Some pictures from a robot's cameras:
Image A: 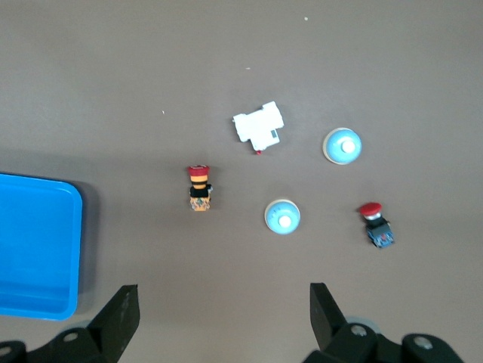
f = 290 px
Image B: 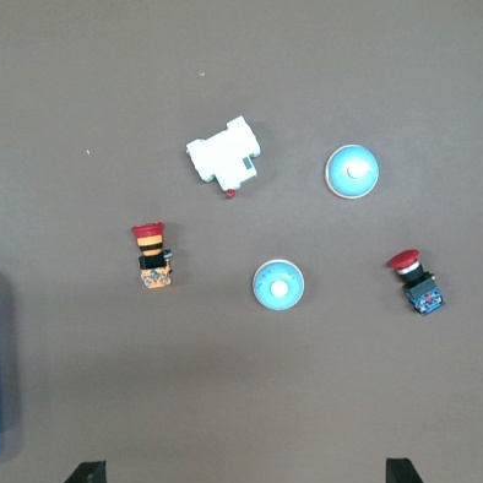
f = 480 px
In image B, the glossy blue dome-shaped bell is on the right.
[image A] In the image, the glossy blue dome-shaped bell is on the right.
